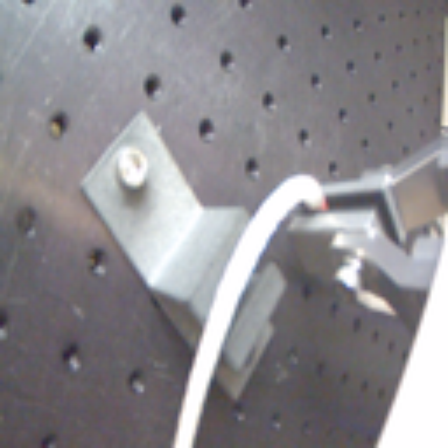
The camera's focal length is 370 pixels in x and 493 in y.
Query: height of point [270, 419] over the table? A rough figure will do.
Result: Its height is 0 cm.
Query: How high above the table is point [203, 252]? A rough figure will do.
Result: It's 2 cm up.
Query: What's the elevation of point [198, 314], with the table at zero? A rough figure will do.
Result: It's 3 cm up.
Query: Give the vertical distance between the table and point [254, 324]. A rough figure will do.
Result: It's 3 cm up.
